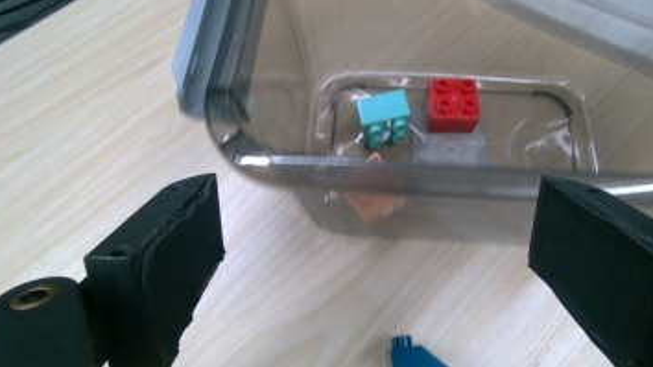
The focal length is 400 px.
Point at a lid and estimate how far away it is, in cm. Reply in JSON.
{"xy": [596, 11], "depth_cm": 31.2}
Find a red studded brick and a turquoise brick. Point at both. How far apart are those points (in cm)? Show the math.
Red studded brick: at (454, 104), depth: about 26.8 cm
Turquoise brick: at (386, 117), depth: about 25.3 cm
Difference across the image: about 4.9 cm
Depth difference = 26.8 - 25.3 = 1.5 cm
Total distance = sqrt(difference across the image^2 + depth difference^2) = sqrt(4.9^2 + 1.5^2) = 5.1 cm
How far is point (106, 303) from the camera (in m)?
0.065
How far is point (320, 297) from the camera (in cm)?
24.4
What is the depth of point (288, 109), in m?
0.233
